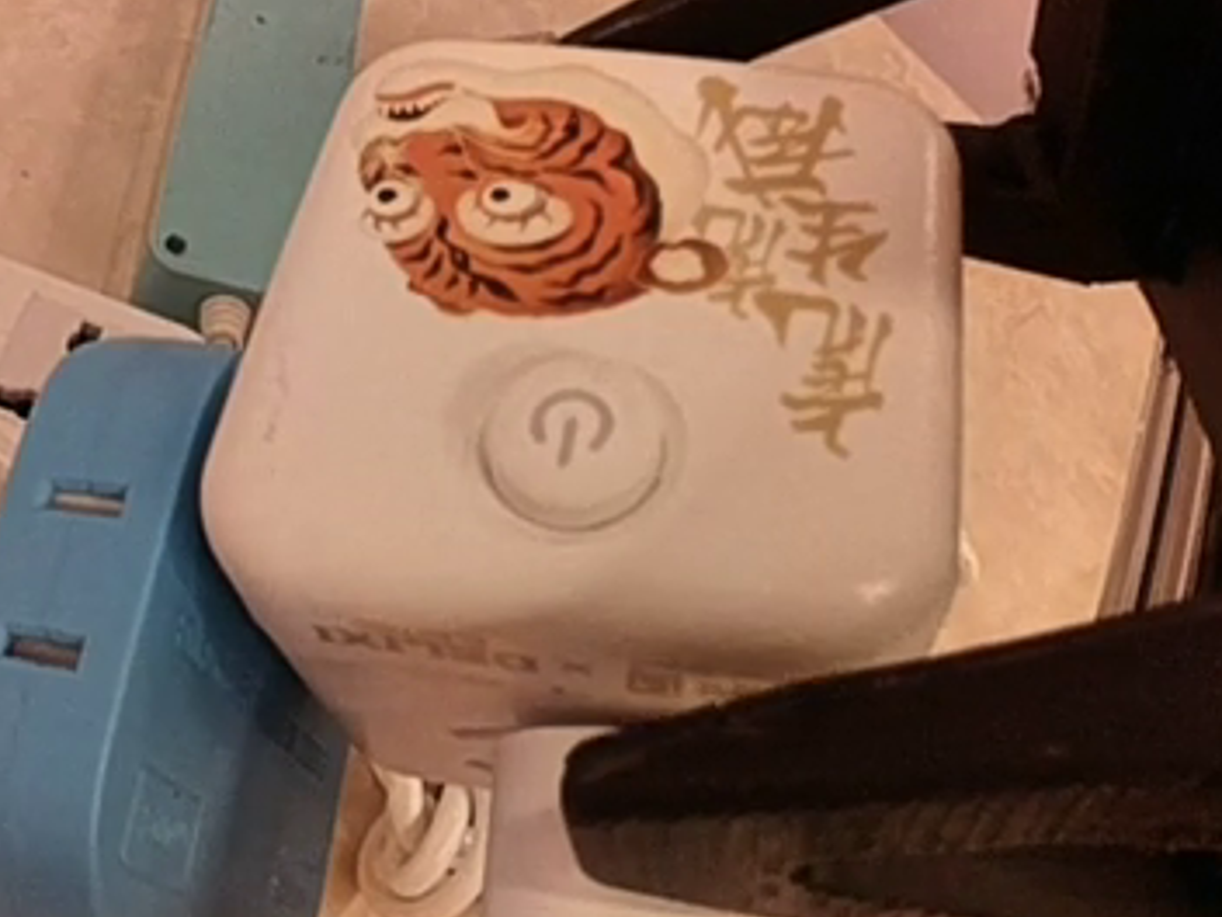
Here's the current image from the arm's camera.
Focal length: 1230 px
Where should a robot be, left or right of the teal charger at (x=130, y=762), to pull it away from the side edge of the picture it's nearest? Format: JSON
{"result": "right"}
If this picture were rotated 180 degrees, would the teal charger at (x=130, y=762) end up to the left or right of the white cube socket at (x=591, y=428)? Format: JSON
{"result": "right"}
